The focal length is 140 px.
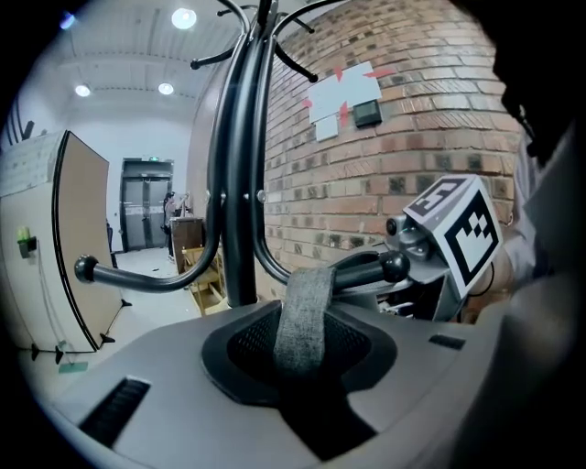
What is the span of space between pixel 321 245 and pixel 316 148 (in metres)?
0.376

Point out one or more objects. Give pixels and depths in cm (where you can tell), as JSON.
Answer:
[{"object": "coat rack", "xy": [241, 182], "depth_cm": 11.4}, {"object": "backpack", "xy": [182, 403]}]

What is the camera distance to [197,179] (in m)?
2.258

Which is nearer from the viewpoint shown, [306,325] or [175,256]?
[306,325]

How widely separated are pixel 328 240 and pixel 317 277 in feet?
1.367

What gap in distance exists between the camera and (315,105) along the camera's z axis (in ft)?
1.478

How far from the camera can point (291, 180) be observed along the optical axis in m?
0.592

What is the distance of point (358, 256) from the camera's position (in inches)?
5.74

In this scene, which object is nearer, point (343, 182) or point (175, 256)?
point (343, 182)

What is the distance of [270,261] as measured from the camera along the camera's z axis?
0.388ft

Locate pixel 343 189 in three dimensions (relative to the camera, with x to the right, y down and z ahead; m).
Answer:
(0.163, -0.150, 0.434)

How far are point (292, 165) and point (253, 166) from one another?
1.734ft

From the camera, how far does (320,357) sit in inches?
2.88

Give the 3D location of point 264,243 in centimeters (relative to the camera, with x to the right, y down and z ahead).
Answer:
(-2.7, 0.8, 12.1)

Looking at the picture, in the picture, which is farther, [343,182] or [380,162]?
[343,182]

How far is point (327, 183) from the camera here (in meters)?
0.477

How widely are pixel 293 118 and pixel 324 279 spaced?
0.729 m

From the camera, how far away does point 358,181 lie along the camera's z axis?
1.303 ft
